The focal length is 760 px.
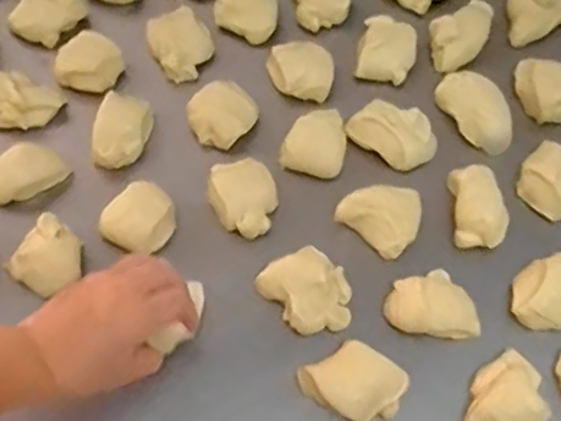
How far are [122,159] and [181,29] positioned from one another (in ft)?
0.47

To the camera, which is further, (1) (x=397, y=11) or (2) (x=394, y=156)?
(1) (x=397, y=11)

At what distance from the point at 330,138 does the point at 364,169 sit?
45 millimetres

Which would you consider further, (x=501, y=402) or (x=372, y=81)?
(x=372, y=81)

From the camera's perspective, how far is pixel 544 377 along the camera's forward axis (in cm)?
62.3

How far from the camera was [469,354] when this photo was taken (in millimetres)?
628

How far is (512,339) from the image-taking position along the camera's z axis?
25.14 inches

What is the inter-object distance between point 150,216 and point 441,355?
0.875 feet

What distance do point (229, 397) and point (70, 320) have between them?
0.16 metres

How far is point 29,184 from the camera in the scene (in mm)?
655

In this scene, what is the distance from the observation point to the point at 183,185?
761 millimetres

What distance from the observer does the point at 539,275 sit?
0.64m

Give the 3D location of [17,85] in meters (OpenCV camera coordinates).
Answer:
(-0.239, -0.114, 0.683)

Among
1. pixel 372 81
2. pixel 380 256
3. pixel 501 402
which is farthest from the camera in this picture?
pixel 372 81

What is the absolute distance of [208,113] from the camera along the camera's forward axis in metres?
0.69

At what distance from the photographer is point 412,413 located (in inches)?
23.54

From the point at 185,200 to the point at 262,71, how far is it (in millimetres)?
150

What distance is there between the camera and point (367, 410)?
1.933 feet

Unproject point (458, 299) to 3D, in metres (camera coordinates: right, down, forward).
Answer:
(0.145, 0.072, 0.621)

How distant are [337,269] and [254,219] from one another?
0.08 metres

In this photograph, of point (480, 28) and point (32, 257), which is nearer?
point (32, 257)

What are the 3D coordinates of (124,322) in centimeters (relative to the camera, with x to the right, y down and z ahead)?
(-10.9, 7.8, 52.3)

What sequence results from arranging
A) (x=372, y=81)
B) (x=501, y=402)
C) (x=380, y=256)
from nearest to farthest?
1. (x=501, y=402)
2. (x=380, y=256)
3. (x=372, y=81)
